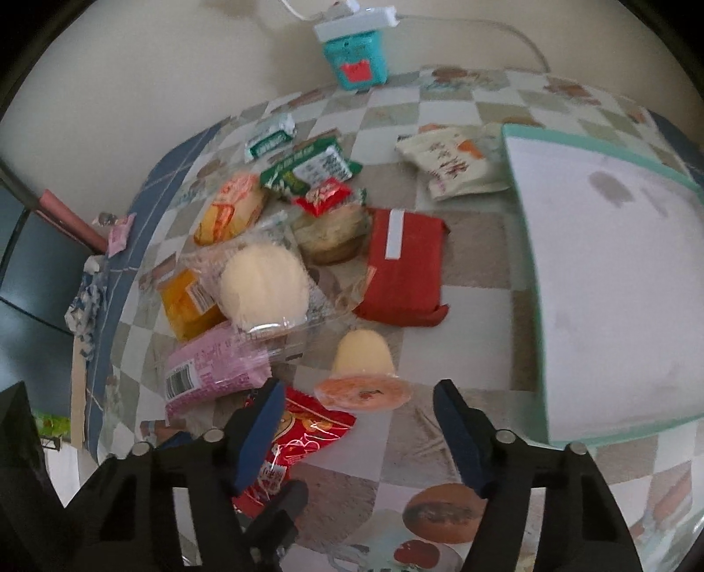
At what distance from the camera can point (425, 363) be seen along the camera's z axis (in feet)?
0.496

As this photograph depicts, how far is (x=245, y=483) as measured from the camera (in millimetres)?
65

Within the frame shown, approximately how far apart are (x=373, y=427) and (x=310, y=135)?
1.040 feet

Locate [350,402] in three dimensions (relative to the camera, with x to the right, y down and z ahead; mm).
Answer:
(-4, 48, 136)

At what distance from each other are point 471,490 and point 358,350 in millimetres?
103

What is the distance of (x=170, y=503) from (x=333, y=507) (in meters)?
0.108

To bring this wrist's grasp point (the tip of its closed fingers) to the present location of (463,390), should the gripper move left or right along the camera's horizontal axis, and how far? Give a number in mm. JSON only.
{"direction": "right", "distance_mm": 59}

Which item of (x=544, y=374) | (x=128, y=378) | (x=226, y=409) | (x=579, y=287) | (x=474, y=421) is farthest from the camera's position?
(x=128, y=378)

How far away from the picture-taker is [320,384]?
124 millimetres

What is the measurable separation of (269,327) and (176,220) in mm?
302

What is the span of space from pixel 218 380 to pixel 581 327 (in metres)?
0.230

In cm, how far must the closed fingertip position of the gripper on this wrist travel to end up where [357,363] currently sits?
1.1

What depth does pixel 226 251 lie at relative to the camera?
15.5 centimetres

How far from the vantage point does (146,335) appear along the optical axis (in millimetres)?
242

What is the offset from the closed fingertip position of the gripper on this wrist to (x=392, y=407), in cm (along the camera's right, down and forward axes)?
(1.8, 1.7, 1.2)

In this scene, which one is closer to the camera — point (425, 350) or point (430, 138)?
point (425, 350)

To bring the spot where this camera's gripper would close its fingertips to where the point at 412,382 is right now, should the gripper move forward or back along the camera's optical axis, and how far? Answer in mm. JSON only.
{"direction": "forward", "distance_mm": 20}

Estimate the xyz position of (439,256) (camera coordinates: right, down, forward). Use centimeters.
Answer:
(4.6, -3.0, 14.3)

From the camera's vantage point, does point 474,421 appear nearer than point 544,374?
Yes

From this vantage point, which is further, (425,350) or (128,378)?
(128,378)

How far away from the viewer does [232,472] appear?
62mm

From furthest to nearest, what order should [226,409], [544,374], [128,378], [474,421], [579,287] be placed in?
1. [128,378]
2. [226,409]
3. [579,287]
4. [544,374]
5. [474,421]

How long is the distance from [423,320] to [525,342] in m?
0.064

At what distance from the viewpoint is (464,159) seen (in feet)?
0.558

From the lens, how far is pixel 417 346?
0.156m

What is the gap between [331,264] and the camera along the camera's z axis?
0.636 ft

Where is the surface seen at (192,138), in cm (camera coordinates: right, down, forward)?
(-38.6, -40.4, 45.4)
